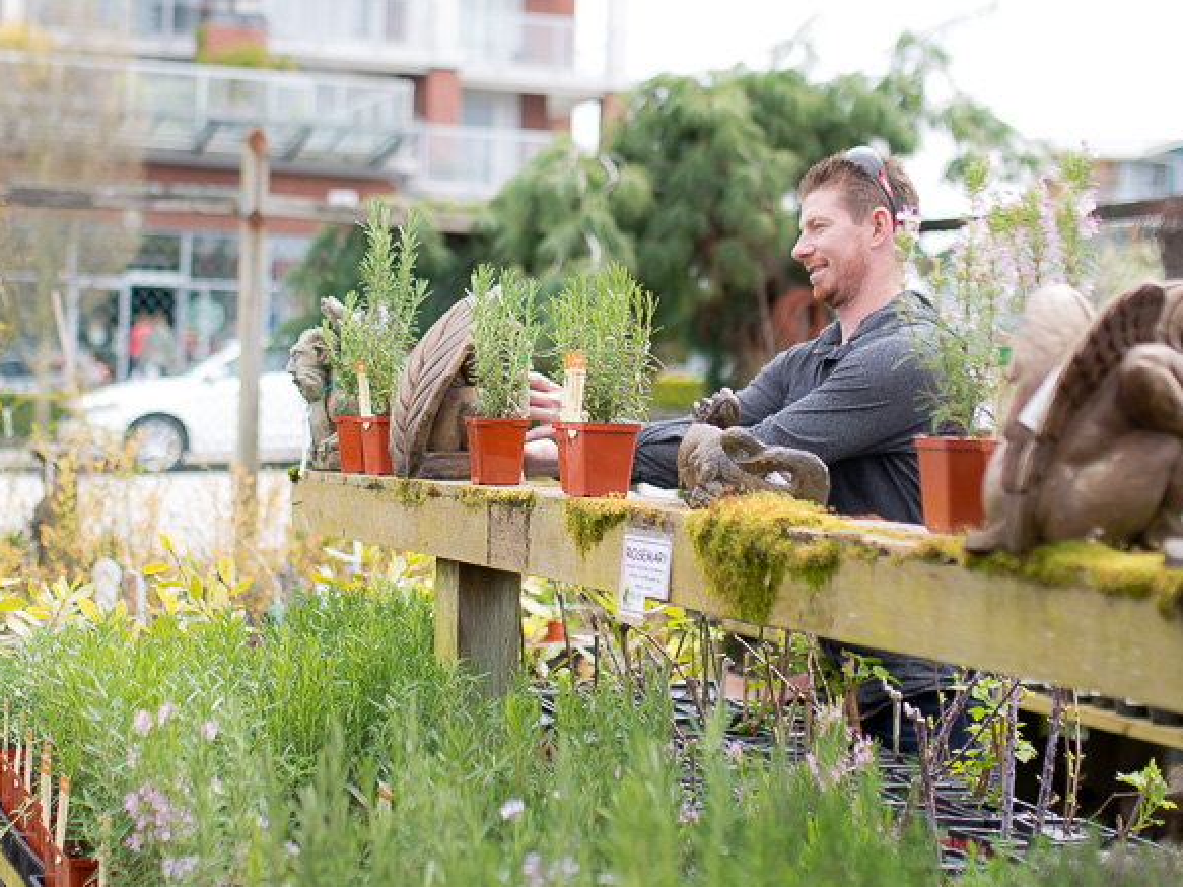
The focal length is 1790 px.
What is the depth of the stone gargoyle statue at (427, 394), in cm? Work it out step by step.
Endpoints: (470, 300), (394, 471)
Real span ≈ 29.6 cm
Span in the image = √((470 - 394)² + (471 - 300)²) = 187 px
Distance from the camera = focal length × real span / span in the image = 1790 × 29.6 / 187 = 283.3 cm
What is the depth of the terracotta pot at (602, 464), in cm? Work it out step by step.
Endpoints: (554, 426), (641, 426)
Real span ≈ 11.6 cm
Span in the image = 641 - 554 = 87 px
Distance from the camera = focal length × real span / span in the image = 1790 × 11.6 / 87 = 238.7 cm
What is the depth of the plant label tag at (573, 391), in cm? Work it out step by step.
Endpoints: (573, 350), (573, 423)
Real span ≈ 9.8 cm
Span in the image = 423 - 350 = 73 px
Distance from the camera = focal length × real span / span in the image = 1790 × 9.8 / 73 = 240.3 cm
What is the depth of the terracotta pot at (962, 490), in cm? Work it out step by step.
Endpoints: (956, 435), (956, 534)
Real span ≈ 9.4 cm
Span in the image = 534 - 435 = 99 px
Distance from the camera = focal length × real span / span in the image = 1790 × 9.4 / 99 = 170.0 cm
